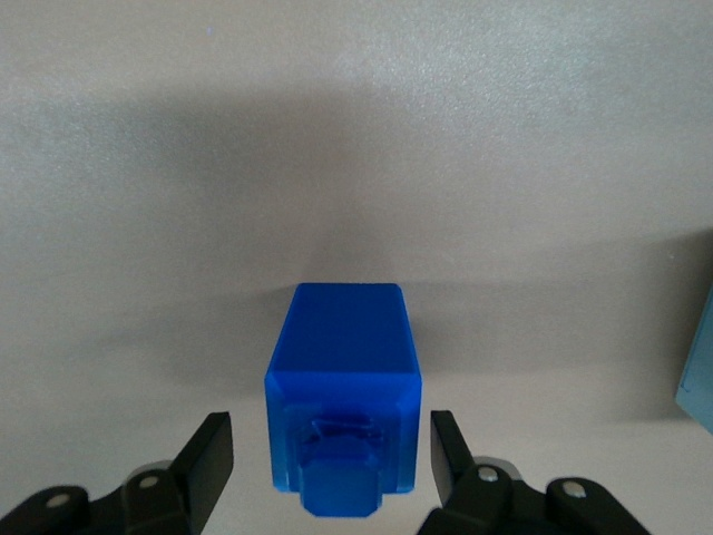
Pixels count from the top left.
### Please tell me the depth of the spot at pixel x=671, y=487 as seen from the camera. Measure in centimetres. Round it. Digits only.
23

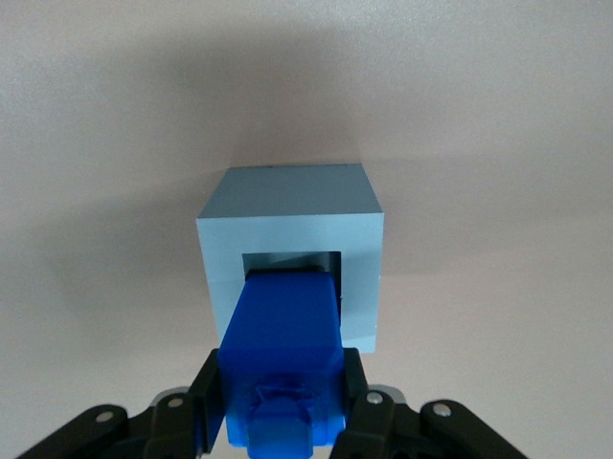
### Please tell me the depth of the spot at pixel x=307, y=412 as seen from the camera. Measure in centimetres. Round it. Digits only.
13

